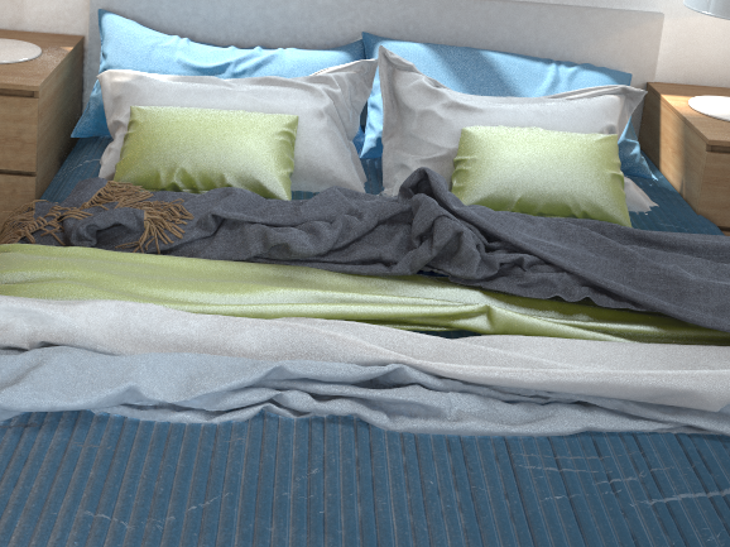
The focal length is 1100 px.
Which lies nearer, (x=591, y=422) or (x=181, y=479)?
(x=181, y=479)

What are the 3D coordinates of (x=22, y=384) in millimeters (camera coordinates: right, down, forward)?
(-570, 181, 1888)

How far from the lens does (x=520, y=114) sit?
309 cm

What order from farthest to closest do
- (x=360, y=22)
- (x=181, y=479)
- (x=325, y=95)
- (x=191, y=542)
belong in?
(x=360, y=22) → (x=325, y=95) → (x=181, y=479) → (x=191, y=542)

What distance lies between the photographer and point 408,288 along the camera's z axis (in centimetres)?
240

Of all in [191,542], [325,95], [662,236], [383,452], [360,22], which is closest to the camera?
[191,542]

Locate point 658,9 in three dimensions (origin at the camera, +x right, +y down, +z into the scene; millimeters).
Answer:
(968, -856, 3575)

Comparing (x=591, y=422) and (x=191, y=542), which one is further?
(x=591, y=422)

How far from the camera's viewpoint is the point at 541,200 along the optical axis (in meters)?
2.91

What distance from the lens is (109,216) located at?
249 centimetres

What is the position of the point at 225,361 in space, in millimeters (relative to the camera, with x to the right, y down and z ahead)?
(-254, 156, 2073)

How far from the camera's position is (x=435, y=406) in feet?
6.75

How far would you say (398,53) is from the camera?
11.2 ft

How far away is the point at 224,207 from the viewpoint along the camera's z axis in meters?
2.52

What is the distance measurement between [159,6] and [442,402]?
1939 mm

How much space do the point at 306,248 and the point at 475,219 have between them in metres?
0.39

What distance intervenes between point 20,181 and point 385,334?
1366mm

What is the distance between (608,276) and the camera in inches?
95.2

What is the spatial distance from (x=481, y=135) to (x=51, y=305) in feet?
4.45

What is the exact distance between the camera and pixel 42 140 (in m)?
3.10

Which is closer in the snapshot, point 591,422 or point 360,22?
point 591,422

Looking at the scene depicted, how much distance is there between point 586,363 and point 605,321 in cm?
16

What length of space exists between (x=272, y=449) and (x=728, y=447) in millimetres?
818
